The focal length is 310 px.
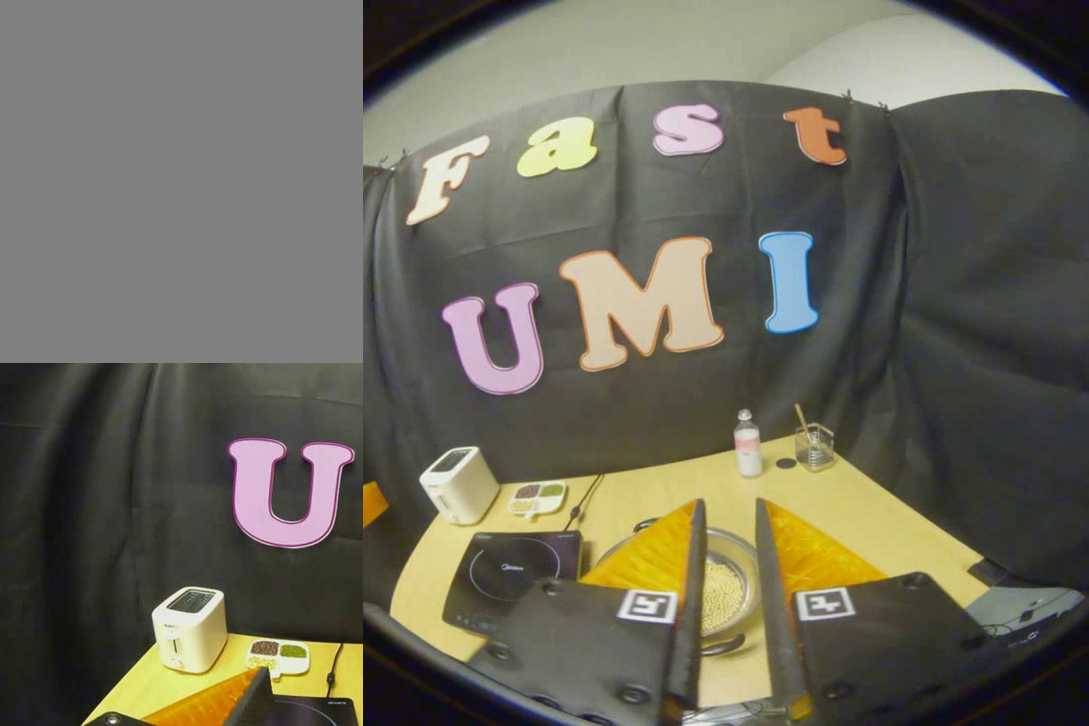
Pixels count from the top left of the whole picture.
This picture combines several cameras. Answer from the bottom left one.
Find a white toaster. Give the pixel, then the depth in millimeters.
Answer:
(188, 627), 598 millimeters

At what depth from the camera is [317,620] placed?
2.205ft

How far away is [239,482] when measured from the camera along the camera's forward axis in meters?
0.678

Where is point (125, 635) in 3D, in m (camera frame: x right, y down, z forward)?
(-0.201, 0.302, 0.898)

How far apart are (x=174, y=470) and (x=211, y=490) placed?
0.125 meters

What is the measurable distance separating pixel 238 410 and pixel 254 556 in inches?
15.75

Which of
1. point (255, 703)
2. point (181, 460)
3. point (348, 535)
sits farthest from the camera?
point (181, 460)

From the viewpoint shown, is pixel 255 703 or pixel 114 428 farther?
pixel 114 428

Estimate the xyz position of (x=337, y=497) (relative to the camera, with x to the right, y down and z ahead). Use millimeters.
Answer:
(333, -121, 579)

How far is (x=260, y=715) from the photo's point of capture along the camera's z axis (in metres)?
0.119

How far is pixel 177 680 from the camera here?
63.4cm

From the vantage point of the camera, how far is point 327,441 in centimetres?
56.0

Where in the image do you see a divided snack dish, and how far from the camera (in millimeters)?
[278,653], 671 millimeters

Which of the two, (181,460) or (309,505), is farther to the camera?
(181,460)

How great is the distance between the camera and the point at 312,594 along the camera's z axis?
2.168 feet

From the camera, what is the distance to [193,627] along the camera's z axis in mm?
597

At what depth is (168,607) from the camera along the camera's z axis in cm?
66.3

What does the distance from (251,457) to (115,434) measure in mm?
404

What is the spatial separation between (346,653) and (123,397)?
0.982m
